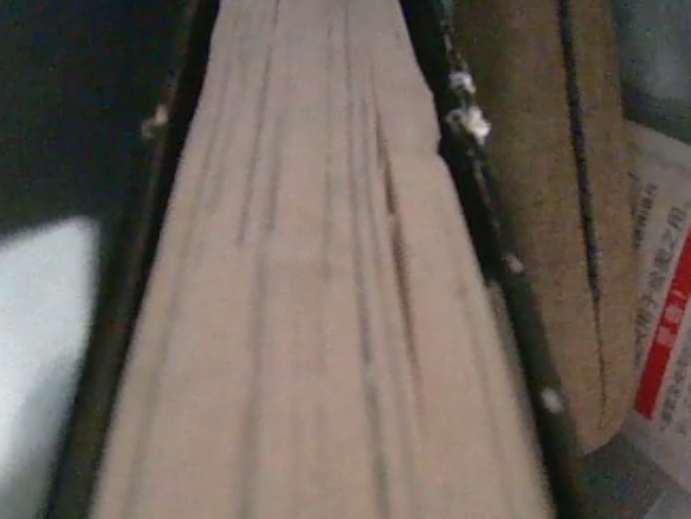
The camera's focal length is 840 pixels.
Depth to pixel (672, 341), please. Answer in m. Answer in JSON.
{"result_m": 0.193}
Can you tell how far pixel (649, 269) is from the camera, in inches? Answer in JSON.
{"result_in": 7.8}
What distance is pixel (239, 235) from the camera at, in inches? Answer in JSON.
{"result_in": 2.6}
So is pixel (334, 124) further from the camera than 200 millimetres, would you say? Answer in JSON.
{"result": false}
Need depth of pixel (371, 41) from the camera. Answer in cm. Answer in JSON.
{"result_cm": 8.7}
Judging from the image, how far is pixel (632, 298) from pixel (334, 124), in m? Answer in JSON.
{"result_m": 0.139}
